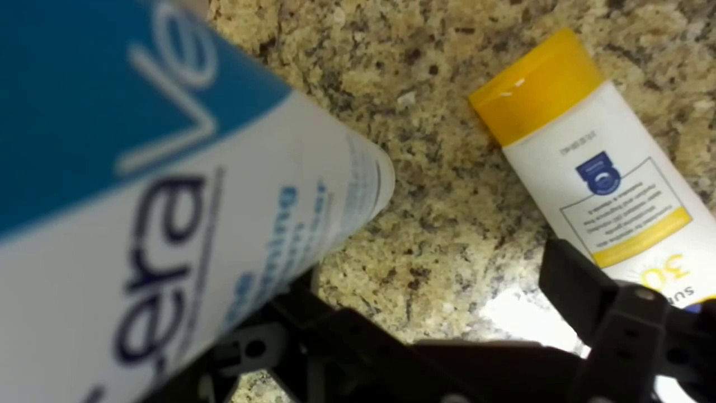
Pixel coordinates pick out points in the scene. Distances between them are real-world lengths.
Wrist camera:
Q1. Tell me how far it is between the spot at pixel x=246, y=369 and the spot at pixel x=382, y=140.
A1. Approximately 4.7 inches.

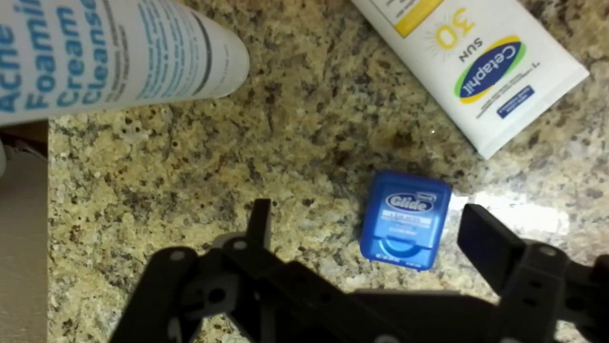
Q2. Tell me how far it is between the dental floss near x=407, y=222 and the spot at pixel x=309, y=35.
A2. Approximately 4.5 inches.

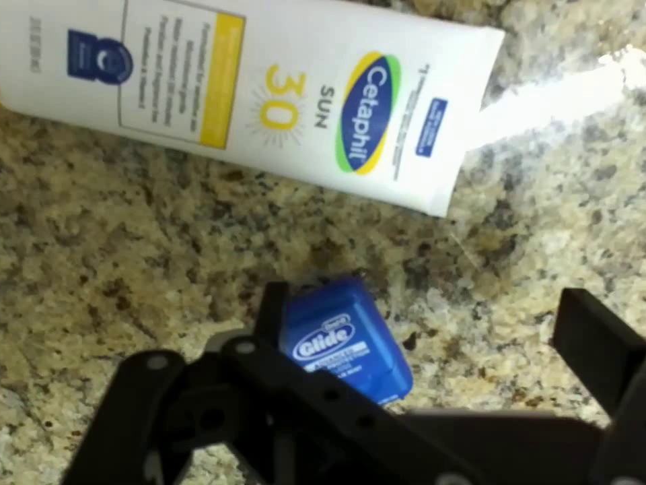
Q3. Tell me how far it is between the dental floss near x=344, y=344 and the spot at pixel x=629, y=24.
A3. Approximately 5.4 inches.

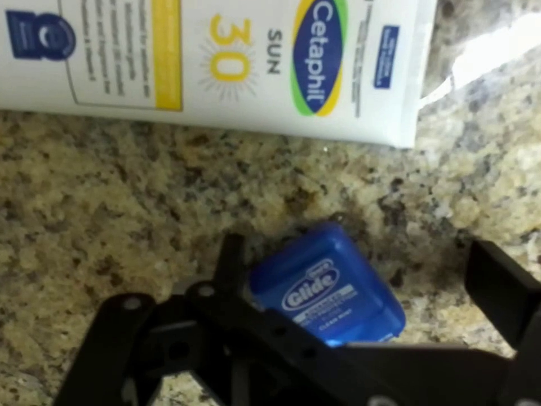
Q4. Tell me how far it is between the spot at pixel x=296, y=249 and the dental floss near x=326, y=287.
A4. Approximately 0.7 inches.

